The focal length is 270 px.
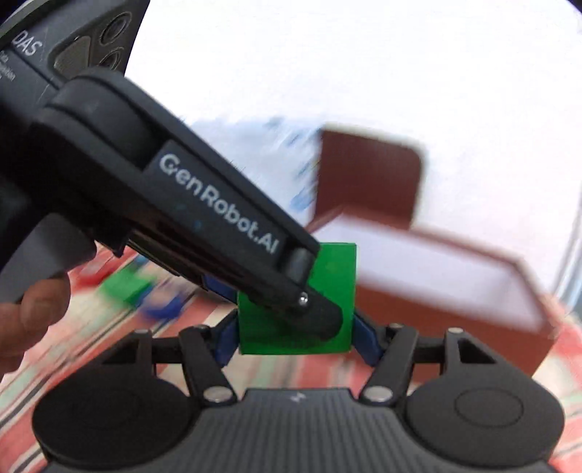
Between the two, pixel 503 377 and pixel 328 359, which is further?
pixel 328 359

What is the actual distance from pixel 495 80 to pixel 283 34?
43.9 cm

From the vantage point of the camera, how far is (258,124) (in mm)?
476

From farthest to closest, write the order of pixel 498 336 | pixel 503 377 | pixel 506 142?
pixel 506 142 → pixel 498 336 → pixel 503 377

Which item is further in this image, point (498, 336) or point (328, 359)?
point (328, 359)

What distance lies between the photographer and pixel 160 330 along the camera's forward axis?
0.252 metres

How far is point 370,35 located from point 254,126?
30.0 cm

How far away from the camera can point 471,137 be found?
1.324 ft

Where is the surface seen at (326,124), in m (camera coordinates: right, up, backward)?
(0.052, 0.229, -0.451)

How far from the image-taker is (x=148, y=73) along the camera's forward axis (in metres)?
0.506

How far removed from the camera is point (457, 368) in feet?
0.198

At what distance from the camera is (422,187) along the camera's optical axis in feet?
1.455

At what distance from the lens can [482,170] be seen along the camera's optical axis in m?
0.417

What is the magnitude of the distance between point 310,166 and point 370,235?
7.45 inches

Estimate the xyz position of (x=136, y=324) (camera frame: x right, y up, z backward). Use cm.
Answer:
(-17.6, -7.8, -25.2)

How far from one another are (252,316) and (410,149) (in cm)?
43.7

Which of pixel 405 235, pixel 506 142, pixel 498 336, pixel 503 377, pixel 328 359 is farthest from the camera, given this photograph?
pixel 506 142

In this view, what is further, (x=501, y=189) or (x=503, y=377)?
(x=501, y=189)

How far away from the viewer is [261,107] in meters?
0.478

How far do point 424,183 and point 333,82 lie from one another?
0.255 metres

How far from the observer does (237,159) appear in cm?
50.1

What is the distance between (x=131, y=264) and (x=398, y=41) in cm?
61.9

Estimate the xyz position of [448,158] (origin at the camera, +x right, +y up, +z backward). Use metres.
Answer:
(0.281, 0.174, -0.430)
